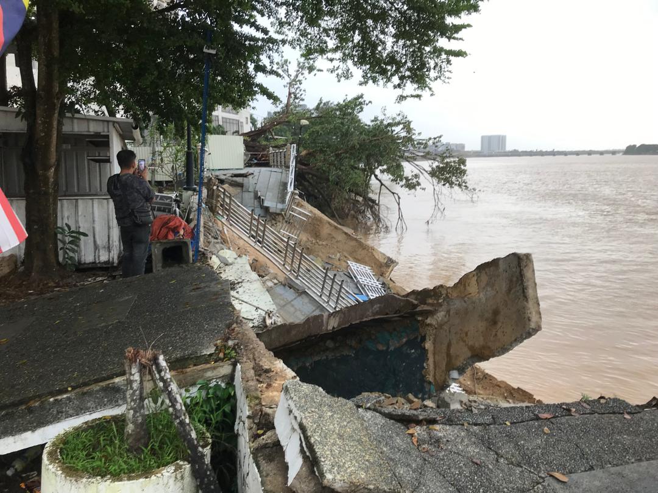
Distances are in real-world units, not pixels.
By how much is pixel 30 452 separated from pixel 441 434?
2.12 metres

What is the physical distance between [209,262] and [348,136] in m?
14.3

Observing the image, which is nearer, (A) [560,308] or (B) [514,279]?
(B) [514,279]

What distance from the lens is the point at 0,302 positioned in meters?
5.19

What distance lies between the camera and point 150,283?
427cm

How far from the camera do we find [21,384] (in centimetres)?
239

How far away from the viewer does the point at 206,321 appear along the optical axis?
3.08 meters

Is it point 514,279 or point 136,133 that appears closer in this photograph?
point 514,279

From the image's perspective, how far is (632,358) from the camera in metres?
10.6

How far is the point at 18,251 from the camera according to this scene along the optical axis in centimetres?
681

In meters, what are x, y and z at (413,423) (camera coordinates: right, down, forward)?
(0.44, 0.91, 2.43)

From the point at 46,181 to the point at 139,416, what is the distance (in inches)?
200

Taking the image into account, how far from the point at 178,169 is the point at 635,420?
60.4ft

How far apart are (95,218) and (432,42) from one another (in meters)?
6.06

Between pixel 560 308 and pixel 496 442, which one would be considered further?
pixel 560 308

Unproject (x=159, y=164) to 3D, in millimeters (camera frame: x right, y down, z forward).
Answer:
(-6700, -3272, 18781)

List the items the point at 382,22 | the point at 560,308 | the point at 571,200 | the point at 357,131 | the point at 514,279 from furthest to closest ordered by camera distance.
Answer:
the point at 571,200 > the point at 357,131 > the point at 560,308 > the point at 382,22 > the point at 514,279

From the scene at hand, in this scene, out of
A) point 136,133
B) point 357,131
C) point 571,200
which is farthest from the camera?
point 571,200

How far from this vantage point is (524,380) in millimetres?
9422

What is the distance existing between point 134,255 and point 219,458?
142 inches

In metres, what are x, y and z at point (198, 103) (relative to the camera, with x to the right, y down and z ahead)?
(-2.16, -2.36, 7.84)

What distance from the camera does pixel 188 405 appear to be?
2.41 meters

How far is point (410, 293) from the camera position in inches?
195
